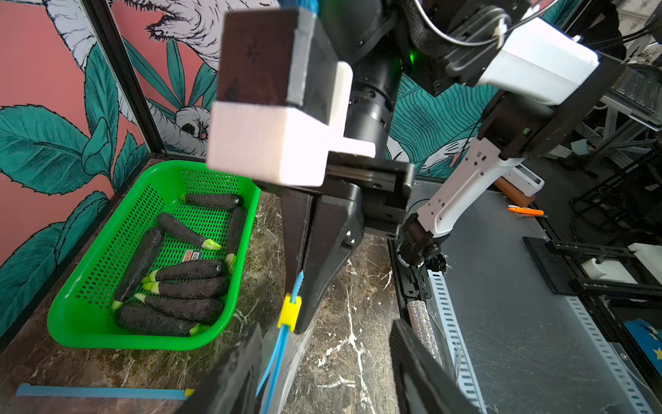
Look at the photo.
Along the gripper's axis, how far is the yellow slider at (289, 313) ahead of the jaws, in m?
0.022 meters
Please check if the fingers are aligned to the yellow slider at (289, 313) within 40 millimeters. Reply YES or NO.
YES
